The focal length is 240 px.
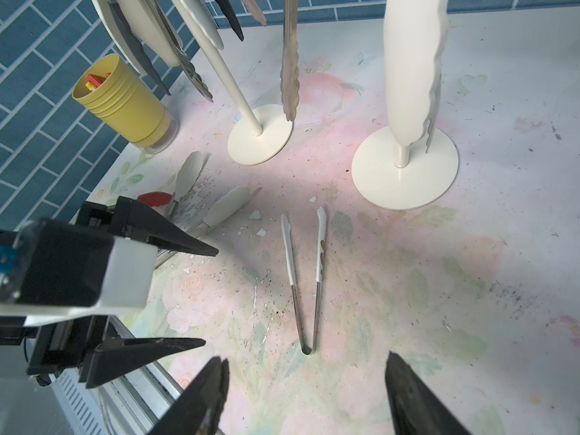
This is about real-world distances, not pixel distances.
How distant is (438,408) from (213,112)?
629mm

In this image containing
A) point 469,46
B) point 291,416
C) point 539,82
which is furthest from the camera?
point 469,46

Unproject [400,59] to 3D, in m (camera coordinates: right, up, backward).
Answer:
(0.087, 0.115, -0.193)

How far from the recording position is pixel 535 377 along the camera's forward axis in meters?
0.21

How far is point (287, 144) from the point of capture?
45.1cm

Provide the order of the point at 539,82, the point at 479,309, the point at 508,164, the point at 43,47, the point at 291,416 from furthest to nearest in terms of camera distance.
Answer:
1. the point at 43,47
2. the point at 539,82
3. the point at 508,164
4. the point at 291,416
5. the point at 479,309

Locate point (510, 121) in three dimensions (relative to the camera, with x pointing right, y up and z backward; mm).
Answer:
(294, 118, -319)

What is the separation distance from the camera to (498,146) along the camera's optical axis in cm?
31.1

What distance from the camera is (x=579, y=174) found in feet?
0.88

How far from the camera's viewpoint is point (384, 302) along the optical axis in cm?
28.5

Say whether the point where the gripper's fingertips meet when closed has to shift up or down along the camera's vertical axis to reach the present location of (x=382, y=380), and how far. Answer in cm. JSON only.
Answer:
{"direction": "down", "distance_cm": 11.0}

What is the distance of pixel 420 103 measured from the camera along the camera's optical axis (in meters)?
0.21

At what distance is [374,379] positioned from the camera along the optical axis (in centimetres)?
25.8

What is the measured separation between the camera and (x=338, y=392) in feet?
0.87

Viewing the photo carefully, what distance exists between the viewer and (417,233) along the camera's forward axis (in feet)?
1.00

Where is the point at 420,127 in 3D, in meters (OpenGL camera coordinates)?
(0.126, 0.080, -0.233)

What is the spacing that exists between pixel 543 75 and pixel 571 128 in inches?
3.57

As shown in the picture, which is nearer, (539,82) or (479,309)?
(479,309)

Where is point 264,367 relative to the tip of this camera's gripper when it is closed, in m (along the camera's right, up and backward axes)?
(-0.036, -0.124, -0.211)

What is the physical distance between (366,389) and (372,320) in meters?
0.07

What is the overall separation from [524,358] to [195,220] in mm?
477

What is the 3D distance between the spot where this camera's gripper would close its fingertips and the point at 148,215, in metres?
0.15

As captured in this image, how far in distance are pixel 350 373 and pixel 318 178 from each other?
0.842ft

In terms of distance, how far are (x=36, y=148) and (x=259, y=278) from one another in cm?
62.1

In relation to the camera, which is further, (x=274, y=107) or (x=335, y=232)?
(x=274, y=107)

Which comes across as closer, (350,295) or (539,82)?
(350,295)

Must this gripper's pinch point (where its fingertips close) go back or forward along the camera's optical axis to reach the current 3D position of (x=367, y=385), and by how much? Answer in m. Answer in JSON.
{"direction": "forward", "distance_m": 0.164}
